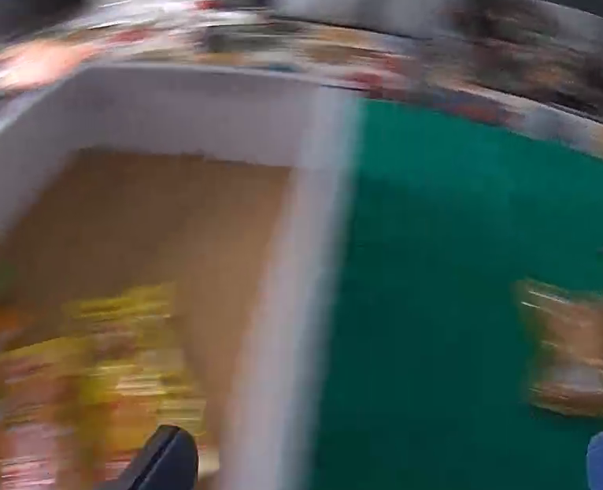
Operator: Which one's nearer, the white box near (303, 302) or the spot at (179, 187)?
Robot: Closer: the white box near (303, 302)
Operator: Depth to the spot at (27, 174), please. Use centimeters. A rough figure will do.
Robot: Around 43 cm.
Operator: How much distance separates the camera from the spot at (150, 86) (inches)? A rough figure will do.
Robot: Maybe 19 in.
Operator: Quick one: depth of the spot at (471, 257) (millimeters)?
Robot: That's 417 mm.
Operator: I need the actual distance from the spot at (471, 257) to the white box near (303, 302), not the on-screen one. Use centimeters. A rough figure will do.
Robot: My estimate is 24 cm.
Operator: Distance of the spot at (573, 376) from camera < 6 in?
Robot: nope
